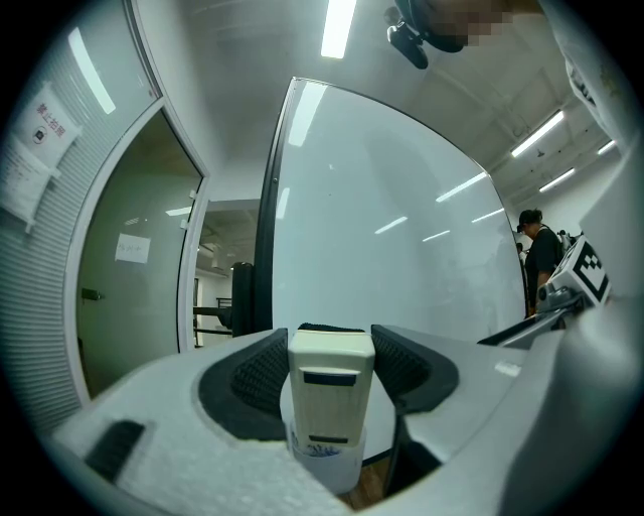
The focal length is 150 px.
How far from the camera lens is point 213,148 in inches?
49.57

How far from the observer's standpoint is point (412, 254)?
219 millimetres

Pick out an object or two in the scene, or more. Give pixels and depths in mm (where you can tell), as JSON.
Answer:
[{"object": "eraser", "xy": [332, 388], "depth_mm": 71}, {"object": "small white box", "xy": [330, 408]}, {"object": "person", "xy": [543, 257]}]

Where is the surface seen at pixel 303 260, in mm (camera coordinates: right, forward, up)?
(-24, 172, -4)

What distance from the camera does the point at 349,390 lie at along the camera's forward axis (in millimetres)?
71

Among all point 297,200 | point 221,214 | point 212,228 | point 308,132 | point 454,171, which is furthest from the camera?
point 212,228

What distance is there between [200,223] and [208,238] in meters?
2.68

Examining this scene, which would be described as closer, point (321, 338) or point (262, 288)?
point (321, 338)

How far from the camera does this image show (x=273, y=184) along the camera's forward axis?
0.603 feet

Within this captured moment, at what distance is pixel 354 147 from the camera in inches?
9.75

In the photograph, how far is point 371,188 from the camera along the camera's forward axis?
0.753 feet

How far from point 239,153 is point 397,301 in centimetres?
226.5

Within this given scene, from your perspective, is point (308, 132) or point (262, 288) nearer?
point (262, 288)

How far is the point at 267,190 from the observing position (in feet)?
0.59

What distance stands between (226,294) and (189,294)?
287.0 centimetres

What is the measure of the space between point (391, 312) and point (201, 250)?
435.0cm

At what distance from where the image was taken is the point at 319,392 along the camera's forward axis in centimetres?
7.2

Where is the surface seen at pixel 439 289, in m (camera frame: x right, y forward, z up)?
(0.195, 0.220, -0.056)
